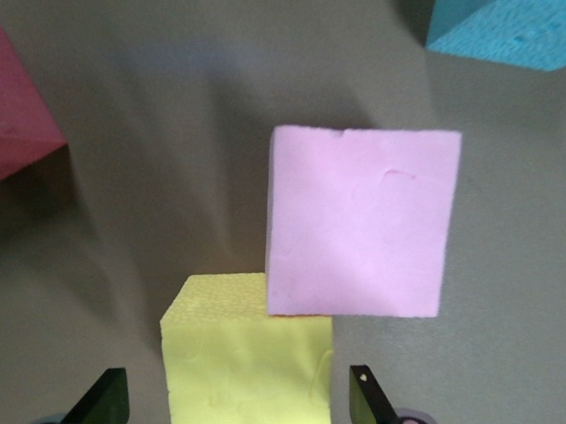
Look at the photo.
**Which has fewer pixel columns between it and the image's right edge: the cyan block @ (518, 32) or the pale pink block @ (360, 199)?
A: the pale pink block
B: the cyan block**
B

**If this photo were rotated 90 degrees counterclockwise, would the yellow block @ (247, 371) end up below or above the pale pink block @ (360, 199)?
A: below
B: above**
A

**In a mirror-image copy of this picture, where would the yellow block @ (247, 371) be relative to the cyan block @ (518, 32): left or right?
A: right
B: left**
A

**If a banner gradually covered the image from the top down, which of the cyan block @ (518, 32) or the pale pink block @ (360, 199) would be hidden first?
A: the pale pink block
B: the cyan block**
B

